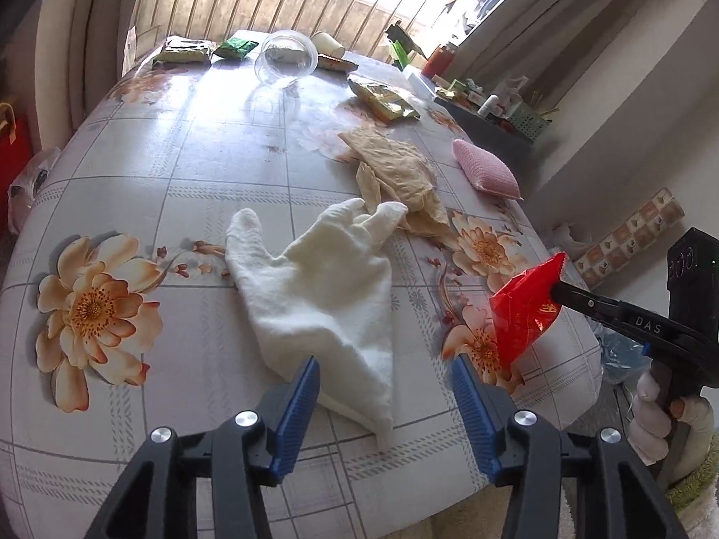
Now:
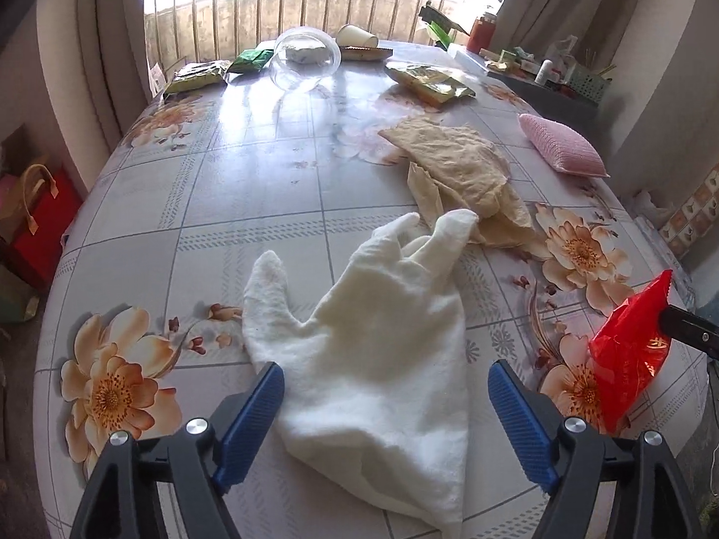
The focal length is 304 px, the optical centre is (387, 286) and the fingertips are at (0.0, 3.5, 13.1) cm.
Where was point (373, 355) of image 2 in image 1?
[326, 288]
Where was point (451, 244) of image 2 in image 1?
[387, 223]
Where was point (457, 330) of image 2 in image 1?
[386, 282]
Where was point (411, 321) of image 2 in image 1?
[356, 267]
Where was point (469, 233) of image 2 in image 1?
[400, 219]
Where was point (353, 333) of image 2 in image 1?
[313, 270]
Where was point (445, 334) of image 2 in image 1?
[378, 283]
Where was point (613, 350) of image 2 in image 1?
[507, 304]
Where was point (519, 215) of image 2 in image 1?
[438, 214]
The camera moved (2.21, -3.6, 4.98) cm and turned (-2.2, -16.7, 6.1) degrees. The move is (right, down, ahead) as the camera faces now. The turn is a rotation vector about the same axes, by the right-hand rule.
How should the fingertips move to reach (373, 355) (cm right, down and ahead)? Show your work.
Same point in image 1: (326, 288)
Lens distortion: small
With the camera's turn undone = (326, 288) rotated by (2.2, 16.7, -6.1) degrees = (415, 278)
Parallax in y = 278 - 355 = -77 px
Pixels from centre = 278 - 286 = -8 px
Depth = (focal length · move down - pixels from centre · move ahead) / parallax = (304 · (-3.6) - (-8) · 4.98) / (-77) = (-1094.4 - (-39.84)) / (-77) = -1054.56 / (-77) = 13.7 cm
Right of the camera = (x - centre x) · depth / focal length = (373 - 387) · 13.7 / 304 = -0.6 cm
Down from the camera = (y - centre y) · depth / focal length = (355 - 286) · 13.7 / 304 = 3.1 cm
Offset = (right, down, depth) - fingertips = (-0.6, 3.1, 13.7) - (0.0, 3.5, 13.1) = (-0.6, -0.4, 0.6) cm
Would closing now pinch that exact spot? maybe
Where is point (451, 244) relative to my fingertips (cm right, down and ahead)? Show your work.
Same point in image 1: (387, 223)
Lens distortion: small
With the camera's turn undone = (387, 223) rotated by (2.2, 16.7, -6.1) degrees = (471, 203)
Parallax in y = 203 - 244 = -41 px
Pixels from centre = 203 - 286 = -83 px
Depth = (focal length · move down - pixels from centre · move ahead) / parallax = (304 · (-3.6) - (-83) · 4.98) / (-41) = (-1094.4 - (-413.34)) / (-41) = -681.06 / (-41) = 16.6 cm
Right of the camera = (x - centre x) · depth / focal length = (451 - 387) · 16.6 / 304 = 3.5 cm
Down from the camera = (y - centre y) · depth / focal length = (244 - 286) · 16.6 / 304 = -2.3 cm
Offset = (right, down, depth) - fingertips = (3.5, -2.3, 16.6) - (0.0, 3.5, 13.1) = (3.5, -5.8, 3.5) cm
Would closing now pinch that exact spot? no
